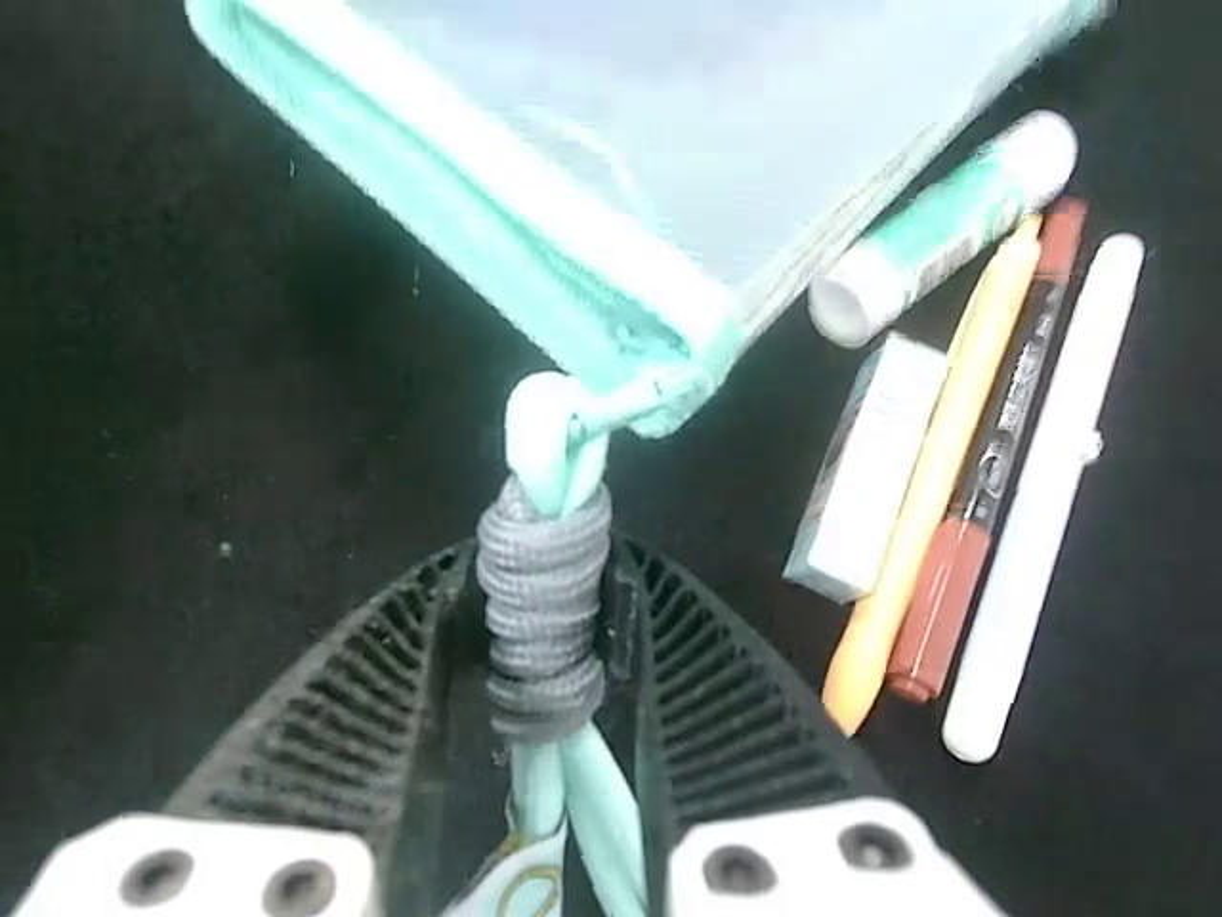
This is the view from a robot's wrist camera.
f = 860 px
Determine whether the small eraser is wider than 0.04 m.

no

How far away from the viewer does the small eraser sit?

0.195 m

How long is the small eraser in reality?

0.065 m

